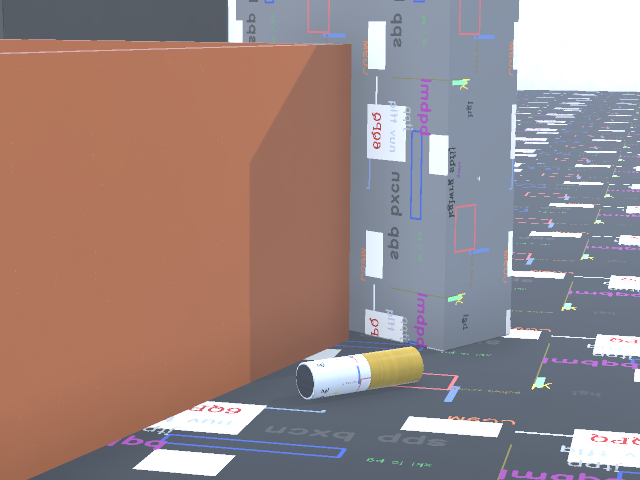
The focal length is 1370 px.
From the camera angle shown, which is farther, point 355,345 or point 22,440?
point 355,345

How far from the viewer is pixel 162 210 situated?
2.038 feet

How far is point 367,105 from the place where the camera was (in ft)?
2.586

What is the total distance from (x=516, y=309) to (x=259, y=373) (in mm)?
235

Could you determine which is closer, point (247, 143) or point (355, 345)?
point (247, 143)

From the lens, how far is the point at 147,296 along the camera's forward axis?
0.616 meters

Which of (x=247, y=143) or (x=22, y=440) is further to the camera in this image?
(x=247, y=143)

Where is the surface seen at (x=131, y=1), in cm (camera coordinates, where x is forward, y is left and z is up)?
(131.8, 18.1, 22.9)

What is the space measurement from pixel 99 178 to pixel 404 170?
0.241 metres

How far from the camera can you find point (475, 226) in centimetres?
77.6

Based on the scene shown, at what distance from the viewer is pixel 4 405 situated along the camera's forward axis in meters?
0.537

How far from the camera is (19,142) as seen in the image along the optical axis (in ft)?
1.747

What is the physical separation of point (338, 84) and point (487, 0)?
0.310 ft

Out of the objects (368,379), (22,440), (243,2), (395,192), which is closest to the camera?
(22,440)

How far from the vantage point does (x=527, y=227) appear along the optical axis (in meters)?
1.233

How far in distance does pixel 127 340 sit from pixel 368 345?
0.211m

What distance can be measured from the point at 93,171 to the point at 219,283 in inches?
4.57

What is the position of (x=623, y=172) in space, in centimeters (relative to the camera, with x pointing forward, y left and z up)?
(168.5, -37.2, 8.3)

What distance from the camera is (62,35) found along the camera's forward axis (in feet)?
3.839

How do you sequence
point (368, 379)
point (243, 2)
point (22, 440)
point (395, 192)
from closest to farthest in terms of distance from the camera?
point (22, 440) < point (368, 379) < point (395, 192) < point (243, 2)

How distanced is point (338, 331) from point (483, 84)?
0.162 m

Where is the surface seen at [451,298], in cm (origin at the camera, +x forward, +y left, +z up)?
(76.8, -7.4, -3.3)

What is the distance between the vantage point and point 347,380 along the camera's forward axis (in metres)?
0.672
